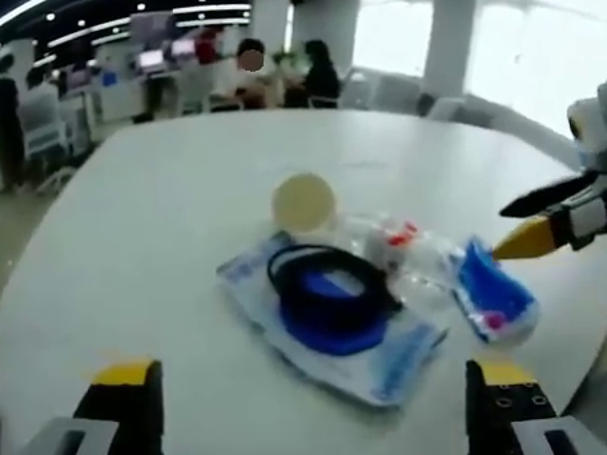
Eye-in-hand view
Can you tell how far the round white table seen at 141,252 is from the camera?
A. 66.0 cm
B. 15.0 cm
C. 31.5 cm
C
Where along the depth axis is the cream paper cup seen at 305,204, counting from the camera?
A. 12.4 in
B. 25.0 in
A
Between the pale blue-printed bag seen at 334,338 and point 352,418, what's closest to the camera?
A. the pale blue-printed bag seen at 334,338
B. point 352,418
B
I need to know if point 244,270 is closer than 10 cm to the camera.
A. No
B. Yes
A
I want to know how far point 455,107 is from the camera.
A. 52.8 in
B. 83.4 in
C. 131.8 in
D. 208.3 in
A
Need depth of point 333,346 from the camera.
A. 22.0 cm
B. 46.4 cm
A
